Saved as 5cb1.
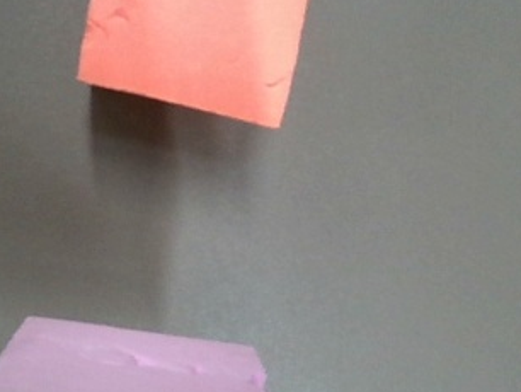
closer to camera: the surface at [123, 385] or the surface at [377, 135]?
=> the surface at [123, 385]
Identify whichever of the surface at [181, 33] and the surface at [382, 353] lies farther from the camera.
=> the surface at [382, 353]
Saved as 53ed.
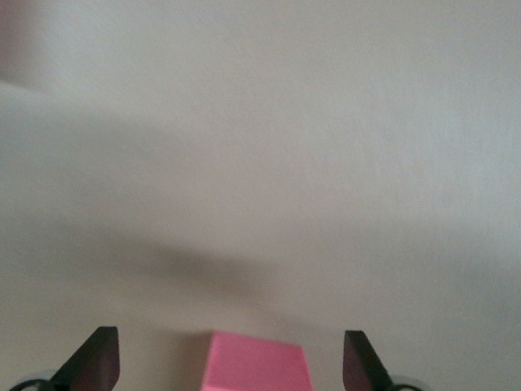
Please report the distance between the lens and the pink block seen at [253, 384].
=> 0.197 m
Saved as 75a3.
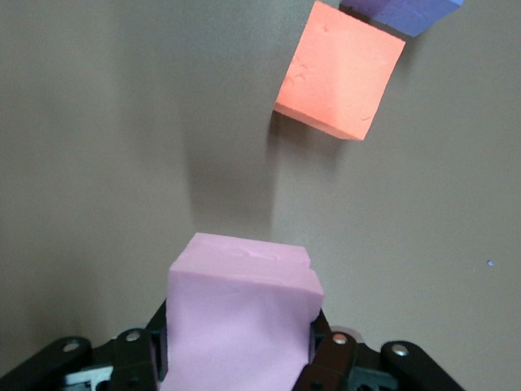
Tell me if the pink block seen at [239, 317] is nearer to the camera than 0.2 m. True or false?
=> true
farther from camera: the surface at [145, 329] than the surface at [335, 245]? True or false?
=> false
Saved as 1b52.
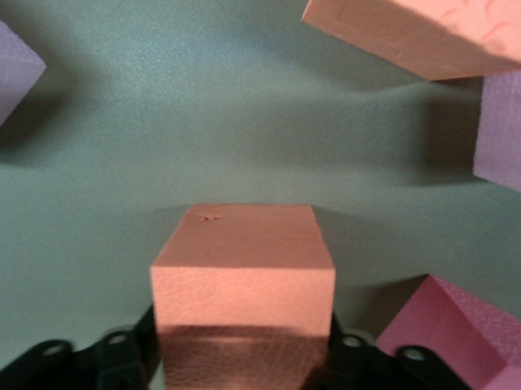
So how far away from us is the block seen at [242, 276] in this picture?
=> 0.100 m
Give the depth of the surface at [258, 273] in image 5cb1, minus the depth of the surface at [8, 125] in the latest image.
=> 0.111 m
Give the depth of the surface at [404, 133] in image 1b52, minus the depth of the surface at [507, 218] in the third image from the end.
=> -0.097 m
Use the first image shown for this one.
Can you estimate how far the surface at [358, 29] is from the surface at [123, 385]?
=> 0.171 m
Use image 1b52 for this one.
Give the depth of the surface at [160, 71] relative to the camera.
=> 0.142 m
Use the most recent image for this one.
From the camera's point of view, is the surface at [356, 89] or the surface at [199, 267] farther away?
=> the surface at [356, 89]
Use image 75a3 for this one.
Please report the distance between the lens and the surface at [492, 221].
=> 0.267 m
